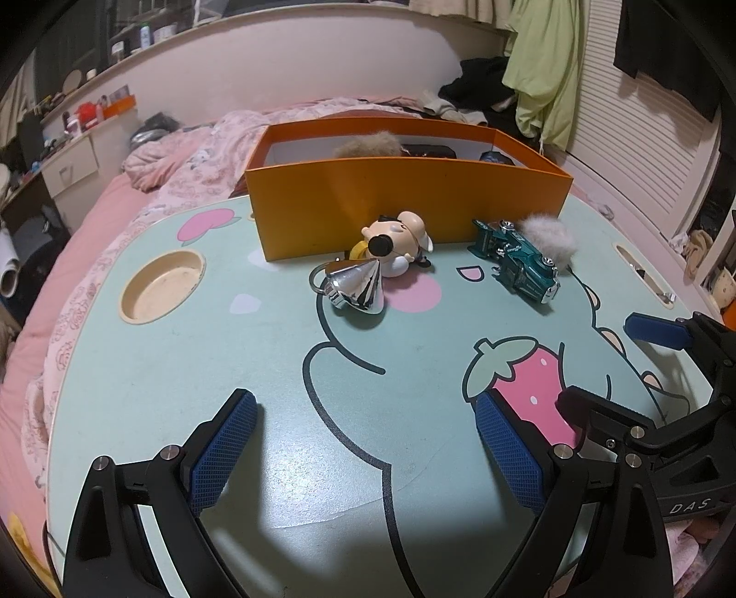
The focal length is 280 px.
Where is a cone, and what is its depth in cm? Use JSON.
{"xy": [356, 285], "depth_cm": 13.2}
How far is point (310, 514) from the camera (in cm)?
8.4
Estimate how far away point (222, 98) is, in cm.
88.0
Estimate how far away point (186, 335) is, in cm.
13.6
